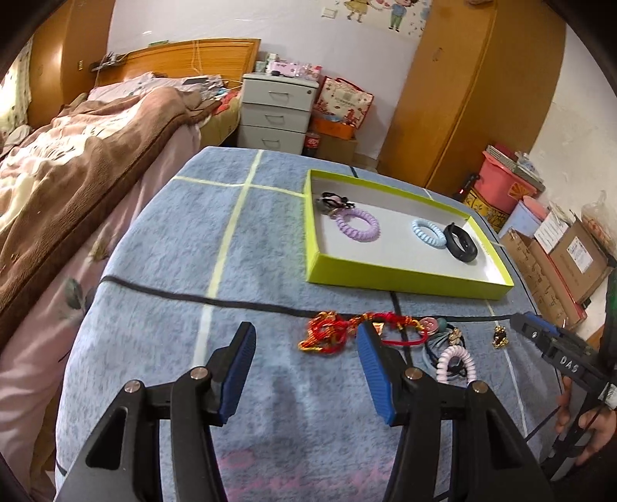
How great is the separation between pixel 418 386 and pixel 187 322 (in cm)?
14.4

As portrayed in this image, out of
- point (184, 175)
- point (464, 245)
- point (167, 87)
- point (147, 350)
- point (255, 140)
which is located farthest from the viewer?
point (255, 140)

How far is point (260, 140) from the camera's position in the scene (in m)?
1.191

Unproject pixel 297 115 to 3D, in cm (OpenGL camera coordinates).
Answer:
(-4.0, 79.9, -108.4)

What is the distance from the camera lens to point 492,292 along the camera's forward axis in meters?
0.222

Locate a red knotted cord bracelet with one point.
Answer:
[339, 335]

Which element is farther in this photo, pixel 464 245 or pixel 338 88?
pixel 338 88

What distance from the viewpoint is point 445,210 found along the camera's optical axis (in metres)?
0.312

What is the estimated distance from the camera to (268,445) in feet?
0.355

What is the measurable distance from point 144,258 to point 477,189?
1266 millimetres

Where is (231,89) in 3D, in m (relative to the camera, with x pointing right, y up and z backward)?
(-0.419, 1.006, -1.032)

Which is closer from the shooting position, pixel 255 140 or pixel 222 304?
pixel 222 304

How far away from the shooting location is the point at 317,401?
0.435 feet

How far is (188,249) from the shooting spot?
0.619 feet

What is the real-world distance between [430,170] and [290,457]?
3.924 feet

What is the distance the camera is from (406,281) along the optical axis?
0.196 metres

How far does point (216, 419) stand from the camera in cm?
6.0

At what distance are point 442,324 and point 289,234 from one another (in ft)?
0.552
